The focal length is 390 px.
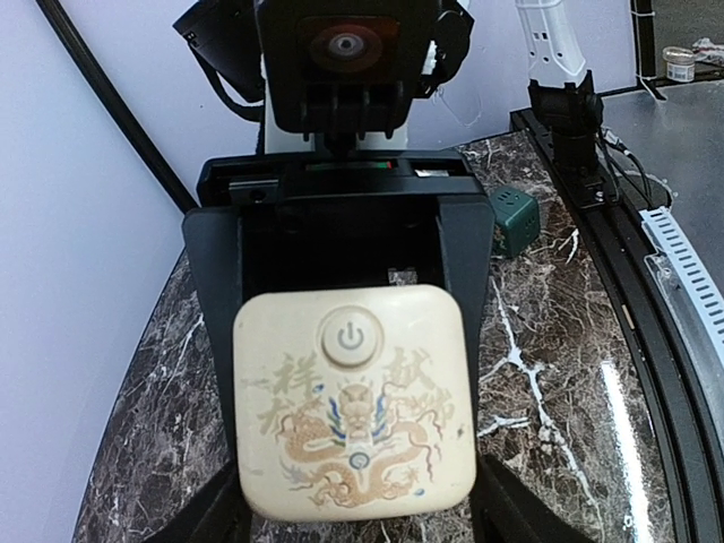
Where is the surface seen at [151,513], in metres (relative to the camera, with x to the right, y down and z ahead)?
(-0.247, 0.293, 0.367)

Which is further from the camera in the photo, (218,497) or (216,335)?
(216,335)

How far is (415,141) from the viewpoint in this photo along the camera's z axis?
2.364 feet

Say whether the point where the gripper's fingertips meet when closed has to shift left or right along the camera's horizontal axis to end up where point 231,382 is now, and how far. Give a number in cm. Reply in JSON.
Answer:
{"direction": "left", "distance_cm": 3.6}

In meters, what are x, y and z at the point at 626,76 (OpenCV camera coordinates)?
(0.525, -0.379, 0.550)

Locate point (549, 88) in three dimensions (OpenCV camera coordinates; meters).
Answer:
(0.230, -0.216, 0.380)

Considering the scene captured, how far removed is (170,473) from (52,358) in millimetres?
280

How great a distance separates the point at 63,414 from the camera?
1.520 feet

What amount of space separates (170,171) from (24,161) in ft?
1.18

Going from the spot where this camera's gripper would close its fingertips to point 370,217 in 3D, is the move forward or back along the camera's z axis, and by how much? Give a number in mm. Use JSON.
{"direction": "forward", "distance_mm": 27}

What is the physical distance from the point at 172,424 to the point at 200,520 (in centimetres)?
47.3

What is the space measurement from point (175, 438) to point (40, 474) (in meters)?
0.25

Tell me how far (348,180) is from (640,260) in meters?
0.39

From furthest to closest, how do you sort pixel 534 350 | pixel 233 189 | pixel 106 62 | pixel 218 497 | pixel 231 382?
pixel 106 62 > pixel 534 350 > pixel 233 189 > pixel 231 382 > pixel 218 497

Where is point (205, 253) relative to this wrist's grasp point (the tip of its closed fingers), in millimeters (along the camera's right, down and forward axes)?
(-47, -60, 19)

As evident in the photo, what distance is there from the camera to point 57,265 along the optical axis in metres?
0.52

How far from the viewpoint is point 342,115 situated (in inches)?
3.95

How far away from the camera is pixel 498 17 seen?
53.2cm

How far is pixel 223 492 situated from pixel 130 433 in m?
0.53

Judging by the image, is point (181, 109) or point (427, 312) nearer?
point (427, 312)

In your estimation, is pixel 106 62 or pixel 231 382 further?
pixel 106 62

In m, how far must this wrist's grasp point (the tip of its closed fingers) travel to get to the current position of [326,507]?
0.02

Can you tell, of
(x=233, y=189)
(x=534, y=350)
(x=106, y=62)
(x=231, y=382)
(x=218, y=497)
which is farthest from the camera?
(x=106, y=62)

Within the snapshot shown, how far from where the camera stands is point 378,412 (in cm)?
8.2

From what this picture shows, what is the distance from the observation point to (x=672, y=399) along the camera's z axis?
9.64 inches

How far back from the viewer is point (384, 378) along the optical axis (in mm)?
84

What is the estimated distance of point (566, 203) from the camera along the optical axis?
1.471 feet
